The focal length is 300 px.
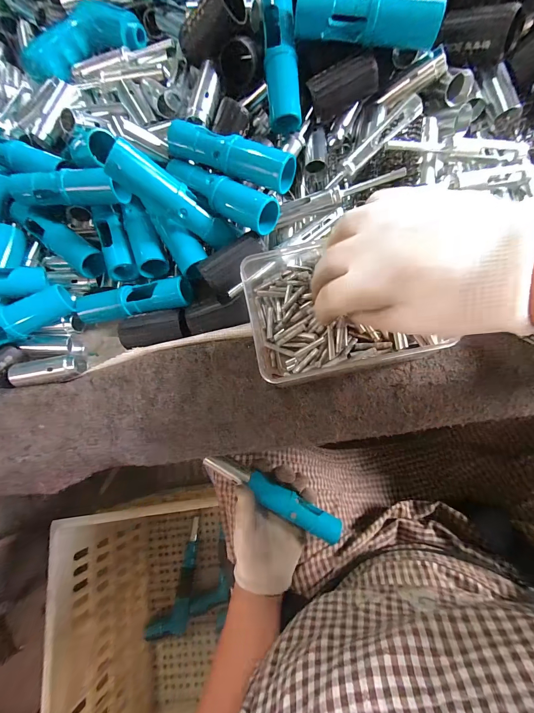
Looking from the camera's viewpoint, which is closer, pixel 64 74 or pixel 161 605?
pixel 64 74

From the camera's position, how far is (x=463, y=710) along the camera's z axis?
15.8cm

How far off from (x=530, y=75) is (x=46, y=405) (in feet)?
1.788

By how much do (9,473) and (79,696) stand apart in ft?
1.882

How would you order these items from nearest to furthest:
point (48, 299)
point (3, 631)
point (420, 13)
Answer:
1. point (420, 13)
2. point (48, 299)
3. point (3, 631)

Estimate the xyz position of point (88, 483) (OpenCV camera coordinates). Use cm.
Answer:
(-51.8, 37.0, 87.3)

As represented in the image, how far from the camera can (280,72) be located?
275 millimetres

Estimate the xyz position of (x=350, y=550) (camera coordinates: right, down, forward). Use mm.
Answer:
(105, 244, 377)

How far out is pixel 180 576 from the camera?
761 millimetres

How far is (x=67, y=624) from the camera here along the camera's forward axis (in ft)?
1.779

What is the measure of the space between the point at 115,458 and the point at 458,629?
29.3 centimetres

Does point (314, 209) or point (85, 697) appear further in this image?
point (85, 697)

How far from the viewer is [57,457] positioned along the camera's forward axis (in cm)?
29.1

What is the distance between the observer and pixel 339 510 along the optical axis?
415 millimetres

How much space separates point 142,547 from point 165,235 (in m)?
0.820

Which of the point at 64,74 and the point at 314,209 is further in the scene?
the point at 64,74

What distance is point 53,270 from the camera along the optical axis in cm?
34.2

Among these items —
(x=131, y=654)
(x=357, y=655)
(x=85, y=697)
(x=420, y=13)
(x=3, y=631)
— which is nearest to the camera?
(x=357, y=655)

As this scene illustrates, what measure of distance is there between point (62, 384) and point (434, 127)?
1.423ft

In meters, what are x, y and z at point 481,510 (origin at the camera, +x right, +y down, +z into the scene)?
(0.293, 0.210, 0.410)

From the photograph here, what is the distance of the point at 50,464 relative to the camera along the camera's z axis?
0.293 metres

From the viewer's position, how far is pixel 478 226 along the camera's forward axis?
14.5 cm

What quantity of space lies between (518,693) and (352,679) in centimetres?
8.4
